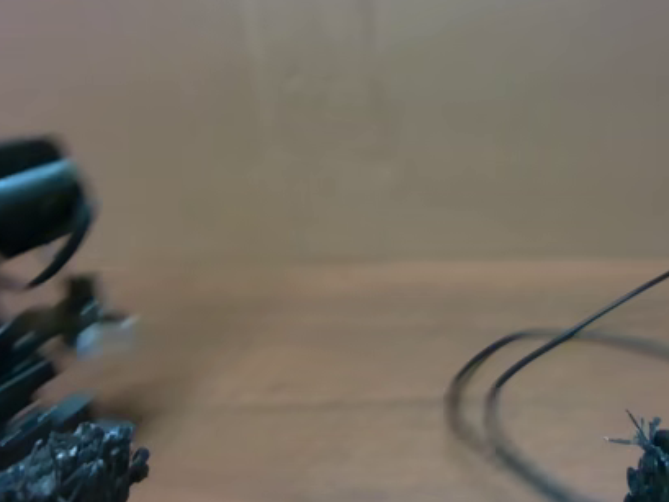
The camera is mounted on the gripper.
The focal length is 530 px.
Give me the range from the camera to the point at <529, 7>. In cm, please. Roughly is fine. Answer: 51
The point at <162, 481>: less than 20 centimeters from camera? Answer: No.
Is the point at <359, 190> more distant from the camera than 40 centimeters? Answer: Yes.
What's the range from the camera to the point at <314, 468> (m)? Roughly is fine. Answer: 0.35
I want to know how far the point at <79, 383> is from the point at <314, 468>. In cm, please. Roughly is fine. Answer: 26
